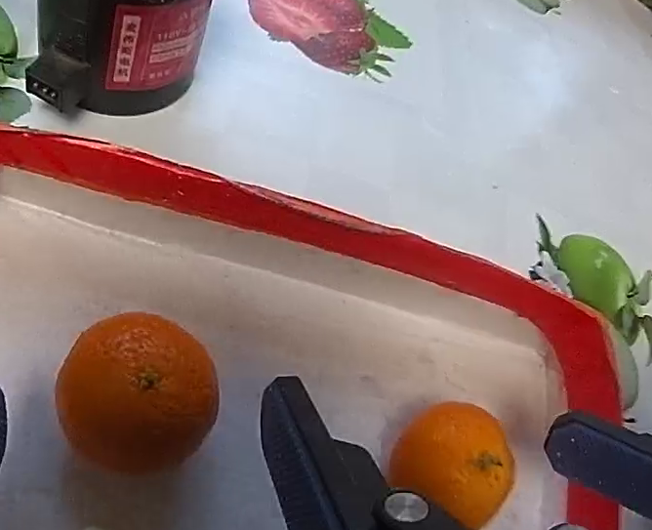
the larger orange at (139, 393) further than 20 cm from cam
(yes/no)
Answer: no
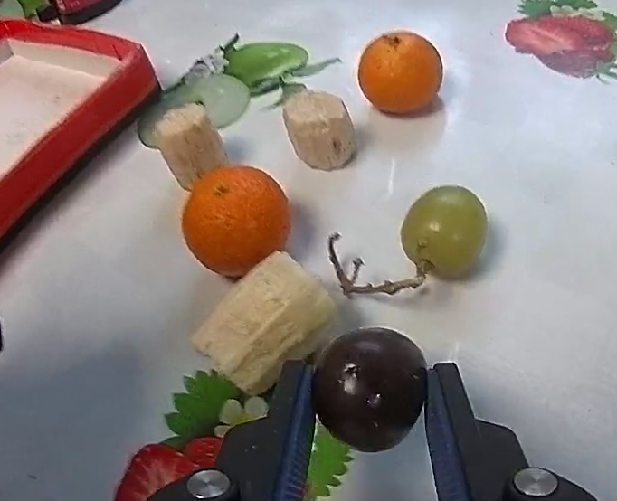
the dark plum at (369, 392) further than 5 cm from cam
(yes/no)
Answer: yes
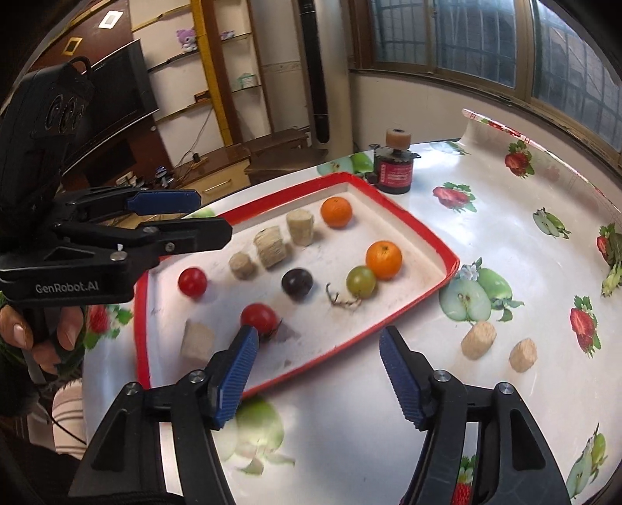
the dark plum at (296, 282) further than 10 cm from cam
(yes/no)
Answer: yes
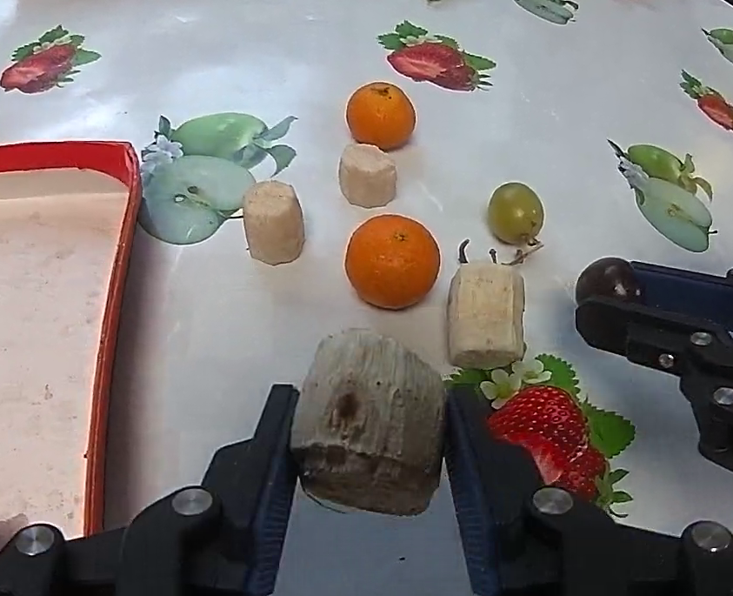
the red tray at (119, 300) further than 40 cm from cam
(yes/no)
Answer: no
